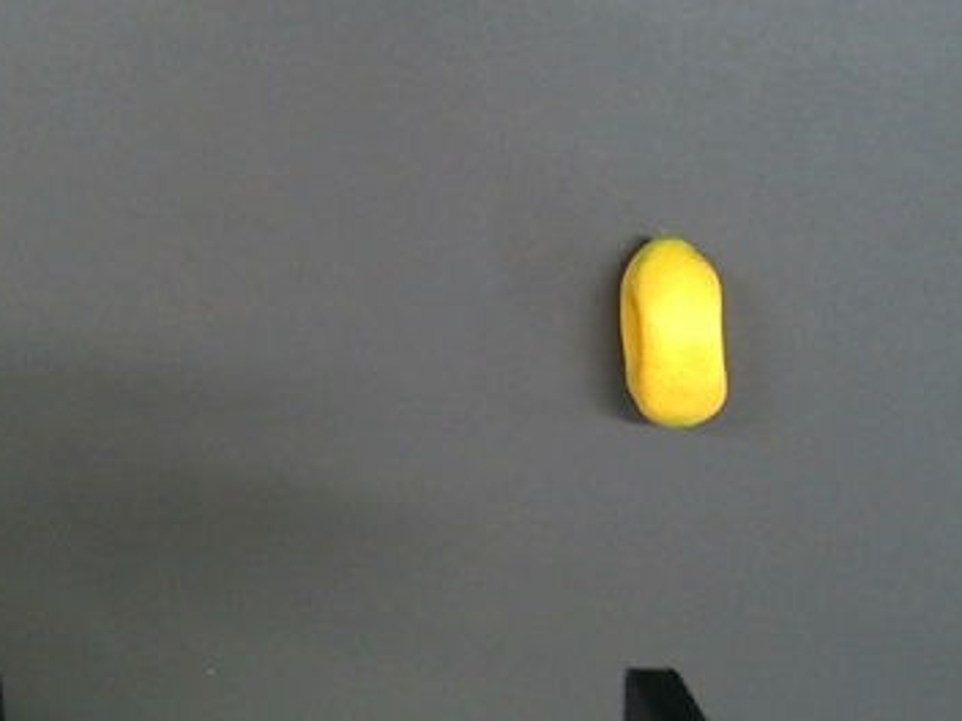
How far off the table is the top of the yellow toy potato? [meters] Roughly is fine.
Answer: about 0.05 m
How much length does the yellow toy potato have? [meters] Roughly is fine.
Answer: about 0.08 m
